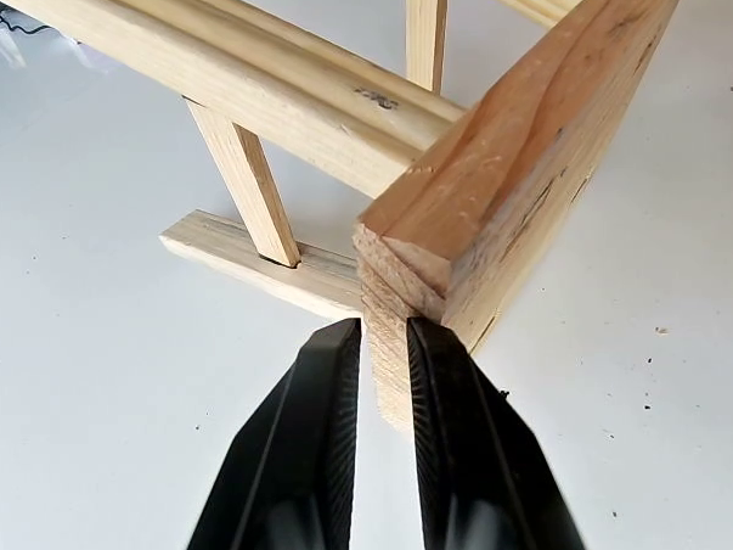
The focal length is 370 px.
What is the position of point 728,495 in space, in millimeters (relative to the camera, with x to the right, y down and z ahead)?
(165, 100, 155)

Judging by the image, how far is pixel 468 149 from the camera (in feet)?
0.305

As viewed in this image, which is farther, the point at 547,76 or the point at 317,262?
the point at 317,262

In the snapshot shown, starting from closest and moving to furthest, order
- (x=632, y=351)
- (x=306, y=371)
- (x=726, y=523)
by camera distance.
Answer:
(x=306, y=371)
(x=726, y=523)
(x=632, y=351)

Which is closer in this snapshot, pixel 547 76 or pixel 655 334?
pixel 547 76

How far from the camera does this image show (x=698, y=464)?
165 millimetres

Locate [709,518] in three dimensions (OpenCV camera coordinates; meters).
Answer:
(0.153, 0.108, 0.151)

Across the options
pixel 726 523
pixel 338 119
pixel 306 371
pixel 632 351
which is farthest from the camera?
pixel 632 351

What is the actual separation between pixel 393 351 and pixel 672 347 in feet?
0.608

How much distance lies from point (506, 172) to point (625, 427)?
0.547 feet

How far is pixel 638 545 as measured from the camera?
0.490 ft

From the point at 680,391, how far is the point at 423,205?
0.648 ft

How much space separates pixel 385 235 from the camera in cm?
8.0

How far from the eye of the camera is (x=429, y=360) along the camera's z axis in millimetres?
72

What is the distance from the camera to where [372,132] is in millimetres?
107

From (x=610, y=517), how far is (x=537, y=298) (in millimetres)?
120

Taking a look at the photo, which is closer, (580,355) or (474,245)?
(474,245)

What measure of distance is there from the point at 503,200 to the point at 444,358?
1.53 inches

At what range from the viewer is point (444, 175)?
8.9cm

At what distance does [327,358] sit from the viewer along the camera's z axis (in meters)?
0.073

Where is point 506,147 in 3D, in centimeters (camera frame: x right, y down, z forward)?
(3.5, -3.1, 9.3)

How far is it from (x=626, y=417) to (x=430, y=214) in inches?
6.96

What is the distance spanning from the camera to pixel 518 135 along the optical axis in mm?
96
